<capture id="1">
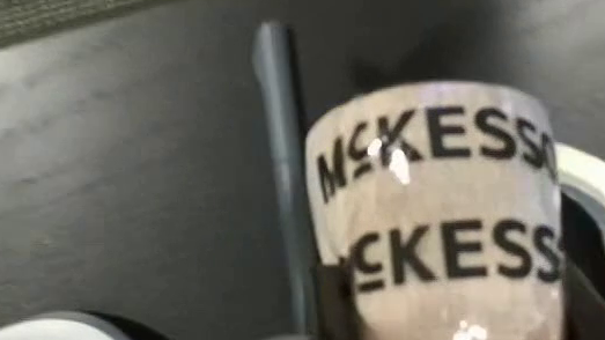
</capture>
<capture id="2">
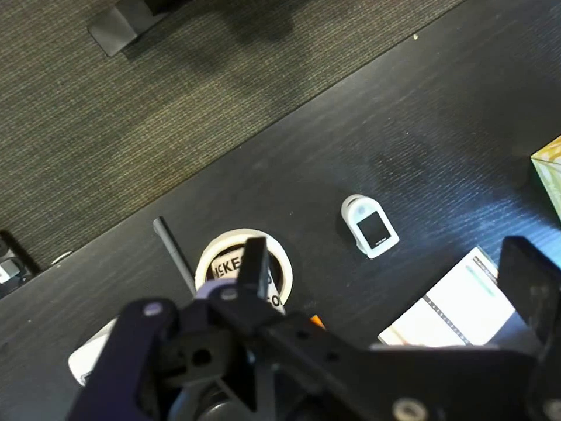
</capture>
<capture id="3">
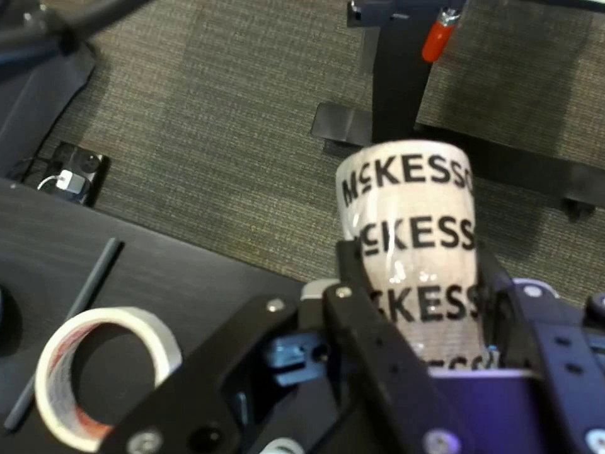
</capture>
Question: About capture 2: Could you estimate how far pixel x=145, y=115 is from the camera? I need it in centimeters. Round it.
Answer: 111 cm.

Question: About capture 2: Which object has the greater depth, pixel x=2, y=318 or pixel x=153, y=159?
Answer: Pixel x=153, y=159.

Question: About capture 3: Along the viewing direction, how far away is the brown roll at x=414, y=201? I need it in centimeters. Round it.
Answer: 15 cm.

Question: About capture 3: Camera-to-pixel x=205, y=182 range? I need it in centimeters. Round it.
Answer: 116 cm.

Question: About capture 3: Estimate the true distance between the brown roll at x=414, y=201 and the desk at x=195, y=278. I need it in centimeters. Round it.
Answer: 25 cm.

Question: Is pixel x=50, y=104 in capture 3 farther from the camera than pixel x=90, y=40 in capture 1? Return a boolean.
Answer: True

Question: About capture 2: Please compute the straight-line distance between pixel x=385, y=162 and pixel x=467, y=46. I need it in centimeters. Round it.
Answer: 15 cm.

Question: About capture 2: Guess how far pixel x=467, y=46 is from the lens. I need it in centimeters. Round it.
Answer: 43 cm.

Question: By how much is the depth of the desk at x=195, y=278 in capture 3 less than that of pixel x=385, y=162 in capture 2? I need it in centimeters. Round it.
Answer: 8 cm.

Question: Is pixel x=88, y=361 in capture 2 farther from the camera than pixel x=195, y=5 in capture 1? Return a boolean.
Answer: True

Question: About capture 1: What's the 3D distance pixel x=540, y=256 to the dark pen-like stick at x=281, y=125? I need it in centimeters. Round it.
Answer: 11 cm.

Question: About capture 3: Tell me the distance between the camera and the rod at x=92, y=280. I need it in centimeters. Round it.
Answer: 38 cm.

